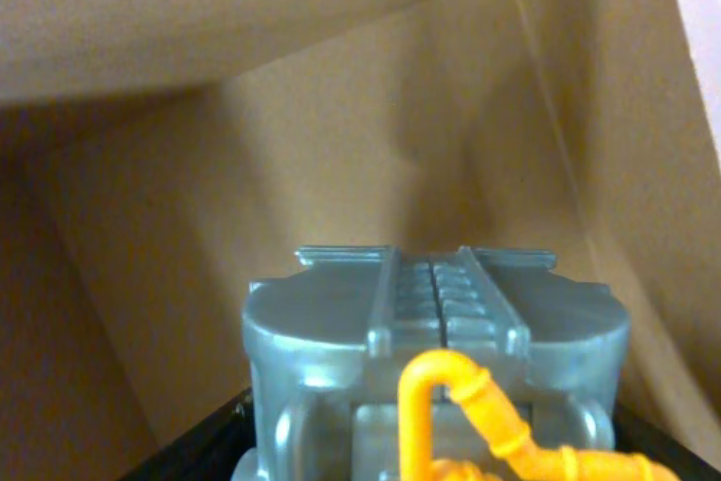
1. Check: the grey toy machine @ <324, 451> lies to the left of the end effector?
yes
